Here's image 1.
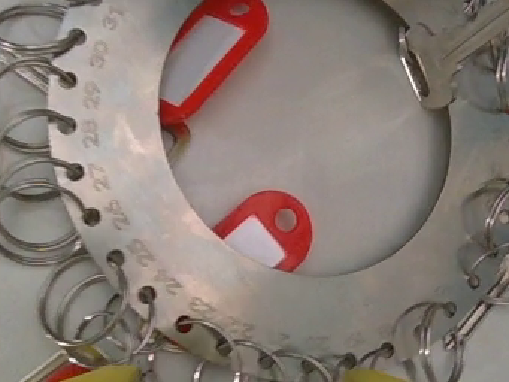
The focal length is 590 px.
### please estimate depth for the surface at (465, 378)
16.7 cm

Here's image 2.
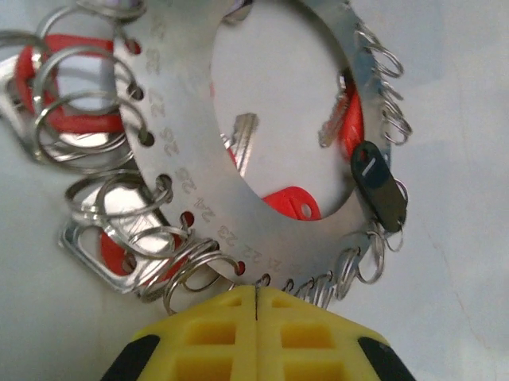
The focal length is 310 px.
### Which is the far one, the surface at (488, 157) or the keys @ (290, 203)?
the surface at (488, 157)

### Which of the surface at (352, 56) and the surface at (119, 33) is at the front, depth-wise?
the surface at (119, 33)

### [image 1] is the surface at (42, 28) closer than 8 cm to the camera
no

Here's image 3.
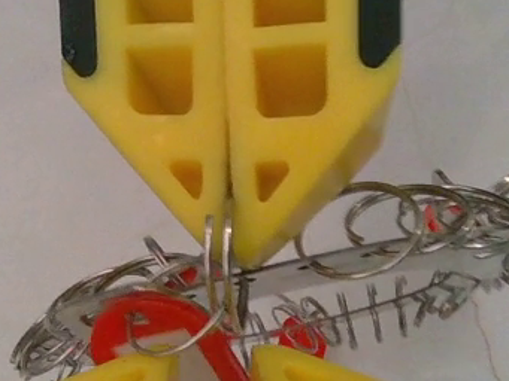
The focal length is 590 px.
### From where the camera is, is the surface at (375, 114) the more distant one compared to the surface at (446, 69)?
no

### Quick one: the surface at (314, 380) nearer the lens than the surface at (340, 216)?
yes

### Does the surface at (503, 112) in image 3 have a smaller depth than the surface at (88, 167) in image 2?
no

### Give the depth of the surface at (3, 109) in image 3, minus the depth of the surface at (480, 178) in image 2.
10.7 cm

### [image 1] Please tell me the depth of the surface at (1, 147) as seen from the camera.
14.3 cm

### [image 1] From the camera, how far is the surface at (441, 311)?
16.8 cm

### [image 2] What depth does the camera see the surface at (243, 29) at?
11.2 cm

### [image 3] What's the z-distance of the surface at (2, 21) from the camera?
41.6 cm

